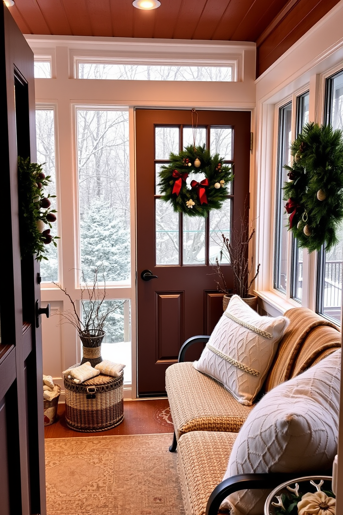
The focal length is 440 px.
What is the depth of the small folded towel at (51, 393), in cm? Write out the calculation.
Edge pixels: (43, 392), (60, 392)
Physical span ≈ 12.2 cm
Apparent span = 60 - 43 = 17 px
Depth = focal length · physical span / apparent span = 440 · 12.2 / 17 = 315.8 cm
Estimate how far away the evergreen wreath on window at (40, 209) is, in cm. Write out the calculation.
Edge pixels: (36, 162), (40, 261)
Physical span ≈ 34.5 cm
Apparent span = √((40 - 36)² + (261 - 162)²) = 99 px
Depth = focal length · physical span / apparent span = 440 · 34.5 / 99 = 153.3 cm
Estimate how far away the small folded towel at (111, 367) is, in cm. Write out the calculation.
Edge pixels: (95, 365), (121, 371)
Physical span ≈ 18.5 cm
Apparent span = √((121 - 95)² + (371 - 365)²) = 27 px
Depth = focal length · physical span / apparent span = 440 · 18.5 / 27 = 301.5 cm
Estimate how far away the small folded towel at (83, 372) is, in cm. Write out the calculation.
Edge pixels: (62, 373), (99, 371)
Physical span ≈ 25.0 cm
Apparent span = √((99 - 62)² + (373 - 371)²) = 37 px
Depth = focal length · physical span / apparent span = 440 · 25.0 / 37 = 297.3 cm
